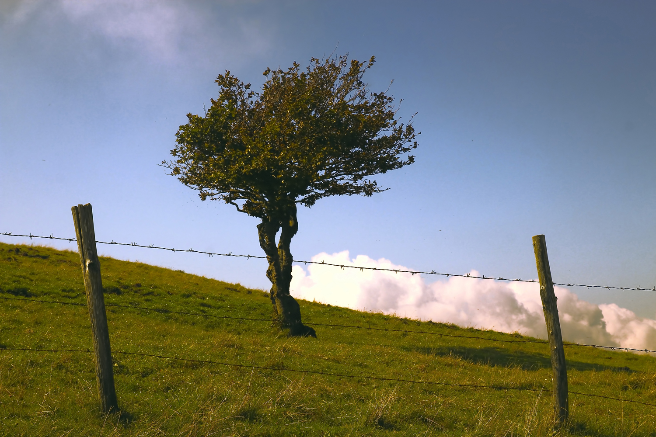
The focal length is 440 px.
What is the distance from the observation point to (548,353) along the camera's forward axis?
1139 inches

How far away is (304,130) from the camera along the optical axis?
2323 cm

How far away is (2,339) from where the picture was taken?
15.8 metres

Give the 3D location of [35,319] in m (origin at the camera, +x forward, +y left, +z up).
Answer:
(19.69, 13.16, -4.53)

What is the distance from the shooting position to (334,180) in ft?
83.6

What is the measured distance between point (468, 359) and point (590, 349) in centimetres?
2073

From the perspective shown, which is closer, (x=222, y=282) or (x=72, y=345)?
(x=72, y=345)

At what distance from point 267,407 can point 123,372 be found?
5.83m

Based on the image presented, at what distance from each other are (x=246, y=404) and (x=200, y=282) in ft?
107

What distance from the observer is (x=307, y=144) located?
75.3 ft

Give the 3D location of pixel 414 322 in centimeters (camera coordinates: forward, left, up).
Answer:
(3581, -706, -849)

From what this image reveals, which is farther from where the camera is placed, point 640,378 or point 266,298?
point 266,298

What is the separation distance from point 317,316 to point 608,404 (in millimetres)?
21098

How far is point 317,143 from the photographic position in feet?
78.3

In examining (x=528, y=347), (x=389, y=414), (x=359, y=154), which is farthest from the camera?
(x=528, y=347)

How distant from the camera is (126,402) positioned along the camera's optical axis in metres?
9.81

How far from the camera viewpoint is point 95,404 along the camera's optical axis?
333 inches

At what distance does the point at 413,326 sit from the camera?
3325 cm

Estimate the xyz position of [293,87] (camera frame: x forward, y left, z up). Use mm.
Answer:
(24672, 1958, 7375)

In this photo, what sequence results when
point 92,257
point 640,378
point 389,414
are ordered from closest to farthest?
point 92,257, point 389,414, point 640,378

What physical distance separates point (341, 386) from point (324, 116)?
15146mm

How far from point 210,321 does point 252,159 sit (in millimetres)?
10001

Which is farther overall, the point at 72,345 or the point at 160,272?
the point at 160,272
